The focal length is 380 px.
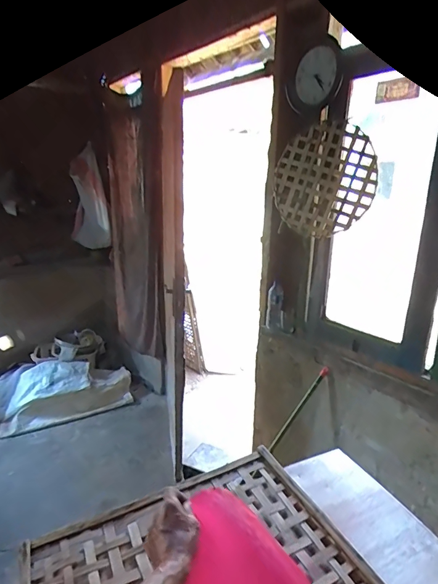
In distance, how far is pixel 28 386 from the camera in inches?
88.23

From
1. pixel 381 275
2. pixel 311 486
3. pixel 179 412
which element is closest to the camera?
pixel 311 486

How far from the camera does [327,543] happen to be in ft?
2.49

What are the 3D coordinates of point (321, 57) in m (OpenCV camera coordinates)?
(0.296, -0.675, 1.091)

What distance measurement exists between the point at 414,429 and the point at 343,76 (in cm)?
109.6

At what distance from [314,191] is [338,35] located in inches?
17.41

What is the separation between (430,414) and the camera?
1.14 m

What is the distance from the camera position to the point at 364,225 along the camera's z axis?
118.8 cm

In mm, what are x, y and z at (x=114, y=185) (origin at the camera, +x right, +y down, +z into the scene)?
(-543, -553, 1966)

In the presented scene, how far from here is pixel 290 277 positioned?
1.50m

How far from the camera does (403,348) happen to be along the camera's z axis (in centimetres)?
121.5

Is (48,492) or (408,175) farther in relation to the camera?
(48,492)

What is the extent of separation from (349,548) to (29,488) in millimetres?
1628

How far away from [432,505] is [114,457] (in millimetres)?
1414

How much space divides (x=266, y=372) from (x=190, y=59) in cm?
134.1

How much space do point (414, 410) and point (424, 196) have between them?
64.6cm

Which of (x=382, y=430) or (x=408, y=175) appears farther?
(x=382, y=430)

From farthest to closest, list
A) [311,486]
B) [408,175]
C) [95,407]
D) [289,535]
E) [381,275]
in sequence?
[95,407]
[381,275]
[408,175]
[311,486]
[289,535]

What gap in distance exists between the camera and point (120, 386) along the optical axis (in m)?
2.47

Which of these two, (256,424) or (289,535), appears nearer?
(289,535)

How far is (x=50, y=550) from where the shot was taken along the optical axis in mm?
759

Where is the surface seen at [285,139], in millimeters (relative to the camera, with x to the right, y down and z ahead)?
(218, -501, 1246)

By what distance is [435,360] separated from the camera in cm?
112.6
